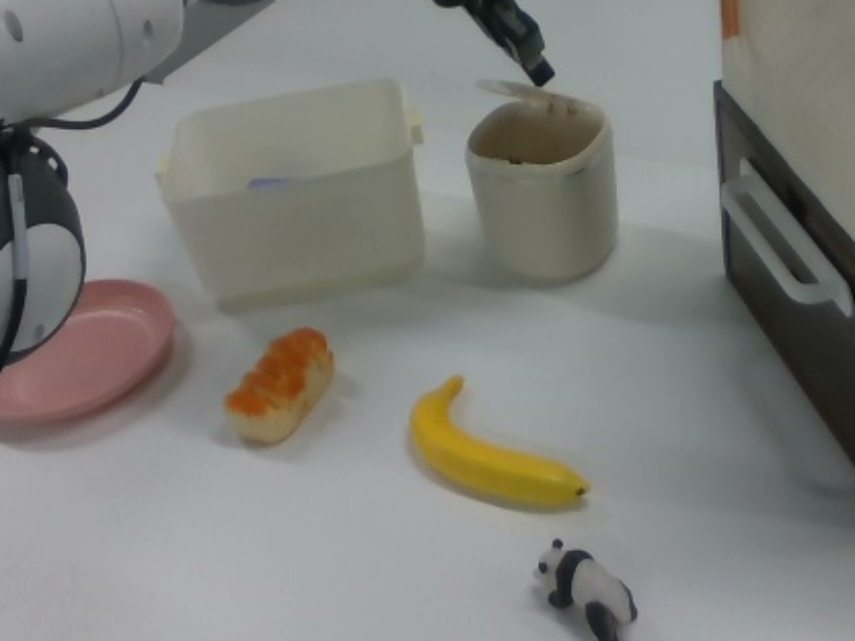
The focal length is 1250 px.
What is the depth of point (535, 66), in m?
1.117
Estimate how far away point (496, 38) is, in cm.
108.3
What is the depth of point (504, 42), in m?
1.089
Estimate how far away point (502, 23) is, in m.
1.059
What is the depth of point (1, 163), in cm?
62.2
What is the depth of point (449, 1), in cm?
104.0
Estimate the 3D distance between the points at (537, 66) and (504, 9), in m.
0.086
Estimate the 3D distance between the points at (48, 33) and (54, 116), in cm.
5.3
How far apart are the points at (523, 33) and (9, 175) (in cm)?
50.9
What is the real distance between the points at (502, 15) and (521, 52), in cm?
3.7
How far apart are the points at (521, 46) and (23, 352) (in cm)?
52.9
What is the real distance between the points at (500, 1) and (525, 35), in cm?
3.6
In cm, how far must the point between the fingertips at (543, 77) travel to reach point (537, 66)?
2.7
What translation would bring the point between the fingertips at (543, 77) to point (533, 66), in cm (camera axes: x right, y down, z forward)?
-0.9, -0.6, -2.7
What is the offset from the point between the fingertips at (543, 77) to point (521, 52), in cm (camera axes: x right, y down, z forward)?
-2.0, -1.3, -7.9
